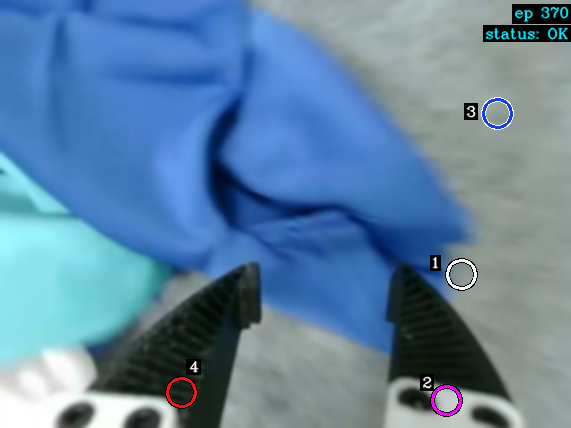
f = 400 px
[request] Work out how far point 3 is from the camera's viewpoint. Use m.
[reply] 0.166 m
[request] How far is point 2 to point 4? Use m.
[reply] 0.050 m
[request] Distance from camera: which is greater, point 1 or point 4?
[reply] point 1
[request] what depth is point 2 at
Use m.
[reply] 0.074 m
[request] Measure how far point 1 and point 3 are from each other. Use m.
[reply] 0.069 m
